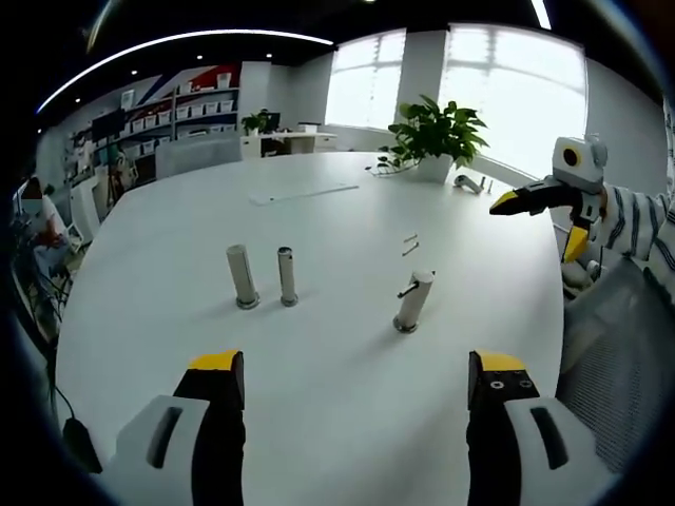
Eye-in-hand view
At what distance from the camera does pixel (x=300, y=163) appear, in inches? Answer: 32.5in
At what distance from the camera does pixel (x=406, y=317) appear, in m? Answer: 0.200m
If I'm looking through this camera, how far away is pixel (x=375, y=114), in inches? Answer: 114.1in
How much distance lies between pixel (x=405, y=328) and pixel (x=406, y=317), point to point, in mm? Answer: 14mm
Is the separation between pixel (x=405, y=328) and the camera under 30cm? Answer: Yes
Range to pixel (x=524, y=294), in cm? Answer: 27.5cm
